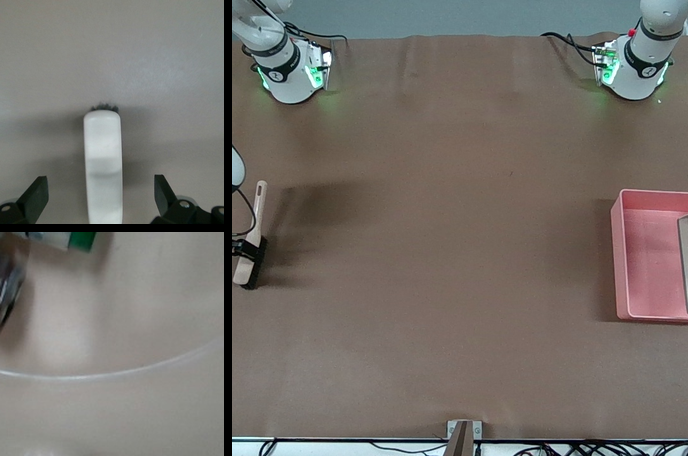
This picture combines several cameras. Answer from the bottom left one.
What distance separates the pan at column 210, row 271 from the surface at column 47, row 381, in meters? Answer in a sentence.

Measured in 3D, the distance from the pan at column 210, row 271 to the surface at column 47, row 381 is 0.081 meters.

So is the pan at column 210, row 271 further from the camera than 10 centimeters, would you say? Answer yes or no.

Yes

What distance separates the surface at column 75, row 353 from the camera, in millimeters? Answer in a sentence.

The surface at column 75, row 353 appears at a camera distance of 194 millimeters.

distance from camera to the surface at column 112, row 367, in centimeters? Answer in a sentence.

From the lens, the surface at column 112, row 367 is about 19.2 centimeters away.

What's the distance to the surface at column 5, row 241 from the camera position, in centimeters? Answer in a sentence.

In camera coordinates, the surface at column 5, row 241 has a depth of 18.8 centimeters.

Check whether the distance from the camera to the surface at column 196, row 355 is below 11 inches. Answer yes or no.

Yes

